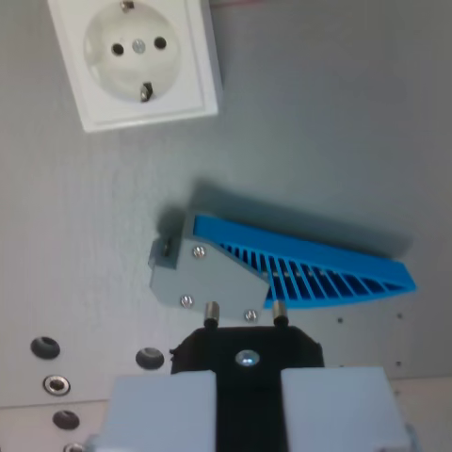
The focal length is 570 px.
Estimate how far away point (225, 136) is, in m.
0.304
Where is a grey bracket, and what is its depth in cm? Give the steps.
Position in the image: (191, 277)
Edge pixels: (157, 239), (245, 319)
Size in the image = √((245 − 157)² + (319 − 239)²) = 119 px
Actual size ≈ 6.5 cm
Depth = focal length × actual size / size in the image = 570 × 6.5 / 119 = 31.1 cm
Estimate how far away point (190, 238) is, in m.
0.289
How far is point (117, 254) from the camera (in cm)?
33.6
